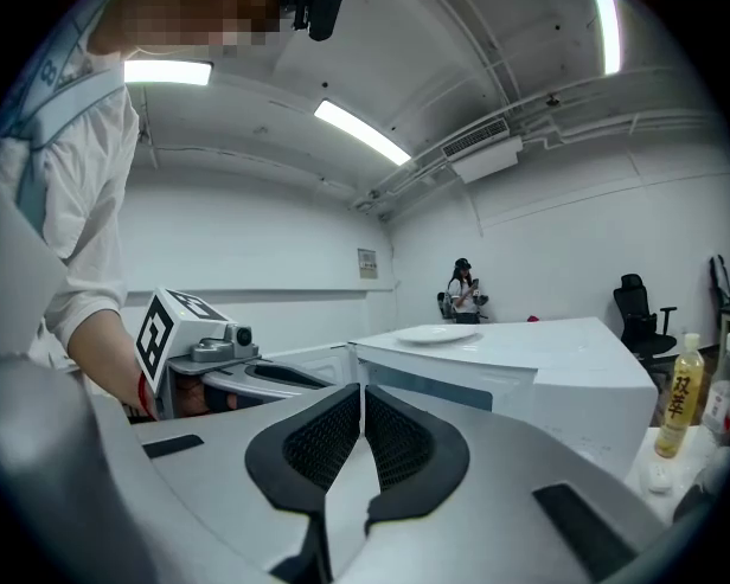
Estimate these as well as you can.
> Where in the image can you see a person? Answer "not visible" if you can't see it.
(462, 289)
